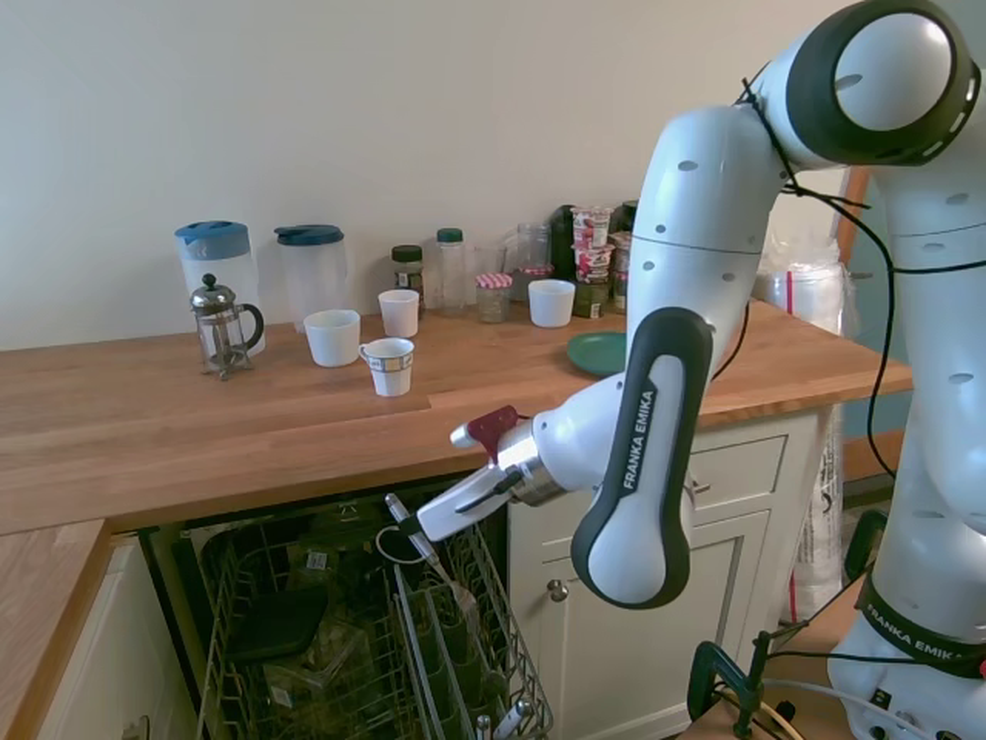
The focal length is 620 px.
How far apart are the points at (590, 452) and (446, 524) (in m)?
0.154
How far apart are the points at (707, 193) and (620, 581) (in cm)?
31.7
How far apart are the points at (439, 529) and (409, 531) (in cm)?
13.5
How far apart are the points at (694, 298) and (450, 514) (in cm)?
29.4
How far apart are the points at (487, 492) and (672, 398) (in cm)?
19.1
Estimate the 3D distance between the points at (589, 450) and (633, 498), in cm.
8.5
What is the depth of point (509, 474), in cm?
60.6
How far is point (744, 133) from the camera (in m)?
0.465
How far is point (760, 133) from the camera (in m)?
0.469
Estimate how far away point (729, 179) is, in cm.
46.8
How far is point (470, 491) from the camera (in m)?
0.581
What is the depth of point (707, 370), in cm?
48.5
